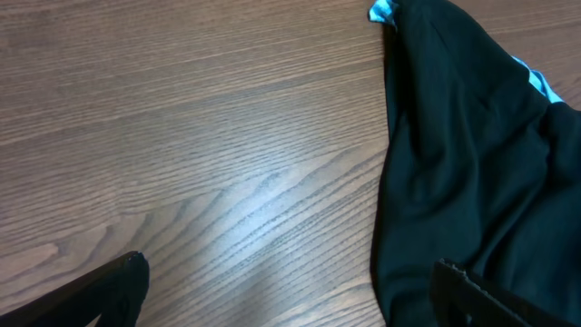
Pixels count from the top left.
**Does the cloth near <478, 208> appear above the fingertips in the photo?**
yes

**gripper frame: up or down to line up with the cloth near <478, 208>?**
down

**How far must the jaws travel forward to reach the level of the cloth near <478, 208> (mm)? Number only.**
197

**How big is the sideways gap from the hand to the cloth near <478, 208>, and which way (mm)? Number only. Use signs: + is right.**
206

